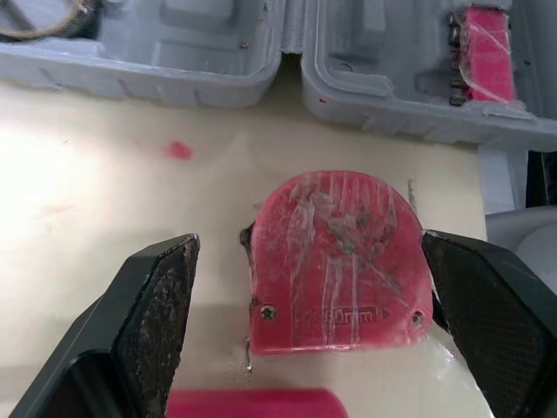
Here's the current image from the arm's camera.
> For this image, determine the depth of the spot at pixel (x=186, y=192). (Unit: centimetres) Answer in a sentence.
The spot at pixel (x=186, y=192) appears at a camera distance of 12.1 centimetres.
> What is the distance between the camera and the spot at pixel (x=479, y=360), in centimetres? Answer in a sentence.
From the lens, the spot at pixel (x=479, y=360) is about 7.4 centimetres away.
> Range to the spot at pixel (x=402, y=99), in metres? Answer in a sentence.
In camera coordinates, the spot at pixel (x=402, y=99) has a depth of 0.127 metres.
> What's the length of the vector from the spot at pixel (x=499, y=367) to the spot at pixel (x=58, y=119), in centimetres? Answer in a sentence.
The actual distance between the spot at pixel (x=499, y=367) and the spot at pixel (x=58, y=119) is close to 15.0 centimetres.
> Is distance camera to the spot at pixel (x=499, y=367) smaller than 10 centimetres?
Yes.
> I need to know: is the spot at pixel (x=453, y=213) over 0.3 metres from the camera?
No.
